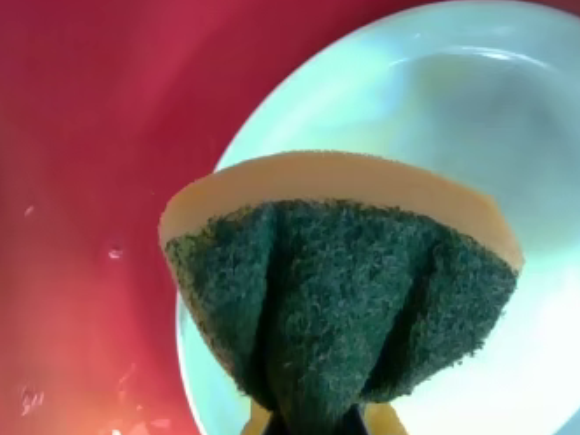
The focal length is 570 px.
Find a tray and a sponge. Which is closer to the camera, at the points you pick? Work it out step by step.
Tray: at (67, 53), depth ~ 16.4 cm
Sponge: at (344, 258), depth ~ 7.8 cm
Depths: 7.8 < 16.4
Closer: sponge
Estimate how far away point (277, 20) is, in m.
0.17
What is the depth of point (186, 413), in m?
0.19
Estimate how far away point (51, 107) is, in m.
0.17
